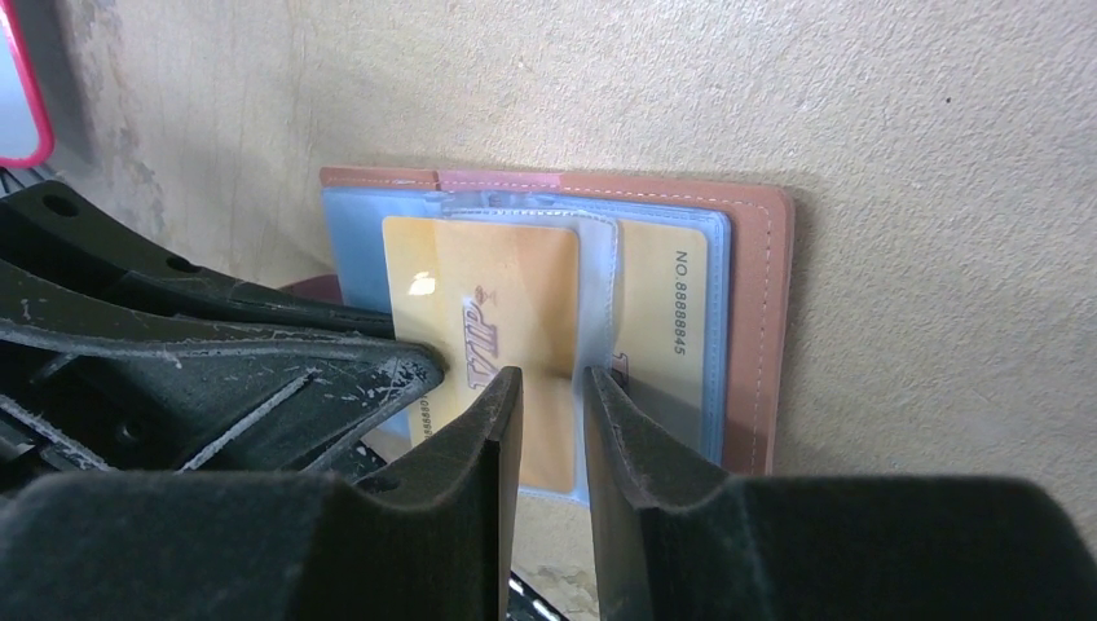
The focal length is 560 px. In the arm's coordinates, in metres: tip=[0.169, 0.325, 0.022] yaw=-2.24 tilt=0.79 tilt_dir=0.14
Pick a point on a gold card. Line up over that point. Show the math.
Gold card: pixel (481, 277)
Going straight down, the gripper lands at: (563, 370)
Gap right in the picture ≈ -0.025 m
Gap up in the picture ≈ 0.022 m
Picture right, in the arm's axes = (cos(yaw), sin(yaw)) = (cos(-2.24), sin(-2.24)) = (-0.620, -0.784)
Picture up, in the arm's axes = (-sin(yaw), cos(yaw)) = (0.784, -0.620)
Move = gap right × picture right + gap up × picture up = -0.025 × (-0.620, -0.784) + 0.022 × (0.784, -0.620) = (0.033, 0.006) m
Goal = tip + move = (0.169, 0.325) + (0.033, 0.006) = (0.202, 0.331) m
Length of the move = √(0.033² + 0.006²) = 0.034 m
Lined up before the move (within 0.02 m)? 0.034 ≥ 0.02, so no
